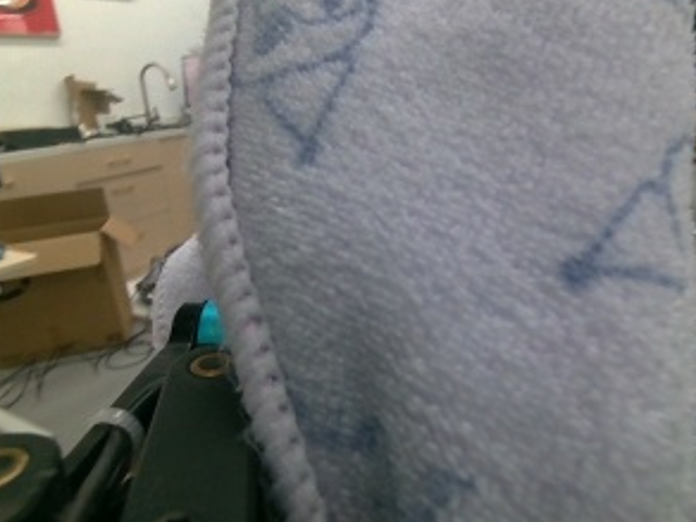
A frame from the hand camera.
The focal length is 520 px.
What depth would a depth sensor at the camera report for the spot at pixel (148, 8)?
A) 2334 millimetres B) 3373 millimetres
B
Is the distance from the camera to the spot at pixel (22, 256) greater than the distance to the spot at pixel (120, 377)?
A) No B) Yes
A
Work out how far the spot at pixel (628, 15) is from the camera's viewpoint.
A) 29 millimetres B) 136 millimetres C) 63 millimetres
C
